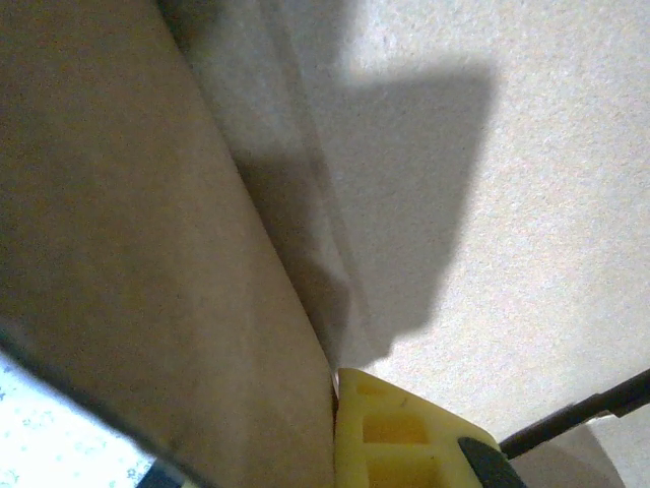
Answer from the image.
What's the camera's distance to the spot at pixel (x=379, y=412)?
=> 2.8 in.
Estimate the distance between the camera and the spot at pixel (x=71, y=440).
=> 22.2 in.
Check whether the distance from the camera to the spot at pixel (x=68, y=463) is below 10 in. (Y/N)
=> N.
How far back from the lens is the spot at pixel (x=419, y=407)?
=> 2.9 in.
Tell me the distance from the viewpoint to the spot at pixel (x=407, y=438).
=> 2.8 in.
